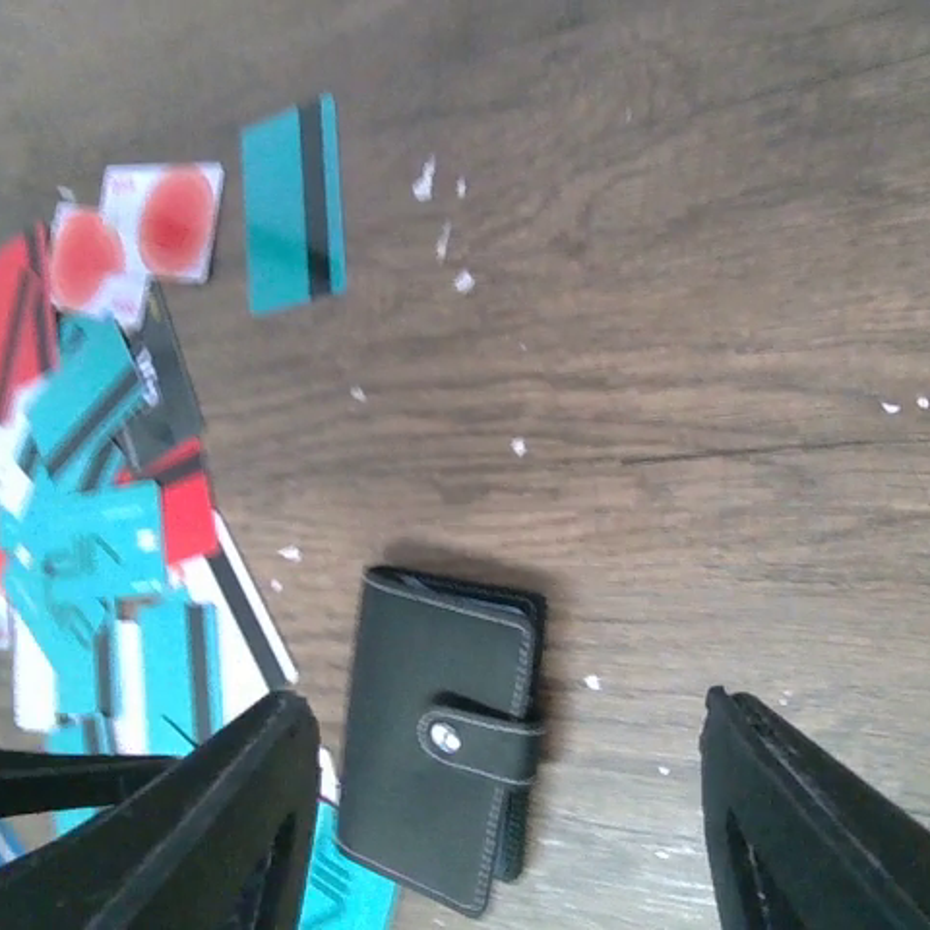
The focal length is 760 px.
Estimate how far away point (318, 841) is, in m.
0.309
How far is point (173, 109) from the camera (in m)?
0.363
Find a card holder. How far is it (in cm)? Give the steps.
Position in the image: (444, 725)
Edge pixels: (423, 894), (461, 582)
Span in pixels = sqrt((461 - 423)**2 + (894 - 582)**2) = 314 px
True span ~ 11.1 cm
Distance = focal length * true span / span in pixels = 760 * 11.1 / 314 = 26.9 cm
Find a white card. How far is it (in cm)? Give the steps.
Position in the image: (128, 185)
Edge pixels: (162, 165), (162, 278)
Span in pixels = 278 - 165 = 113 px
True span ~ 5.6 cm
Distance = focal length * true span / span in pixels = 760 * 5.6 / 113 = 37.7 cm
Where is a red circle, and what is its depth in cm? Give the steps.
Position in the image: (177, 221)
Edge pixels: (175, 169), (175, 276)
Span in pixels = 276 - 169 = 107 px
True span ~ 5.2 cm
Distance = focal length * true span / span in pixels = 760 * 5.2 / 107 = 36.9 cm
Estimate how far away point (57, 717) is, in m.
0.395
